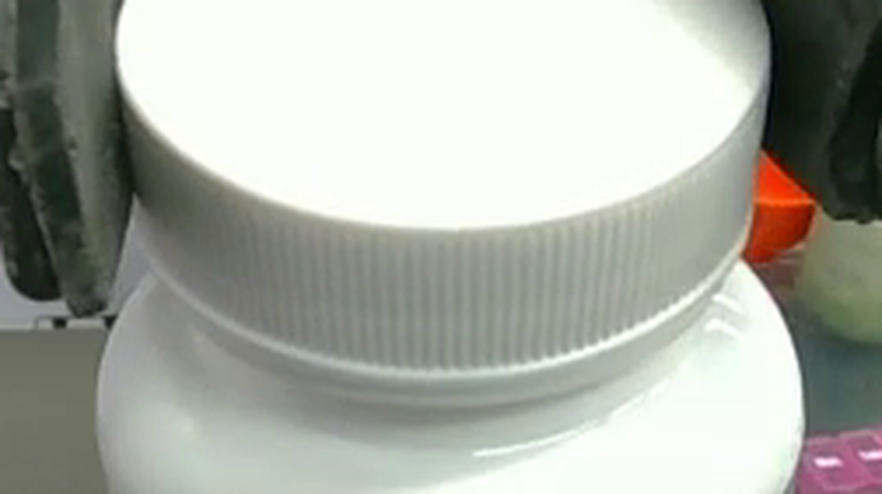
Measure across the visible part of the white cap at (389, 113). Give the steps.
True span ≈ 3.4 cm
Opposite edges: (127, 113), (761, 113)
Span in pixels = 761 − 127 = 634 px
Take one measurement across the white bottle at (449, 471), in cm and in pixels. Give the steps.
True span ≈ 4.5 cm
Opposite edges: (106, 471), (792, 471)
Span in pixels = 792 − 106 = 686 px
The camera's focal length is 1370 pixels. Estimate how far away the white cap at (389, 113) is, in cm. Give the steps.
Distance = focal length × true span / span in pixels = 1370 × 3.4 / 634 = 7.3 cm
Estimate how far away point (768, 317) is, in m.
0.097
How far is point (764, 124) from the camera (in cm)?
7.9
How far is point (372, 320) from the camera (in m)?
0.072
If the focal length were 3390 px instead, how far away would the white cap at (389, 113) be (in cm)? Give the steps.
Distance = focal length × true span / span in pixels = 3390 × 3.4 / 634 = 18.2 cm
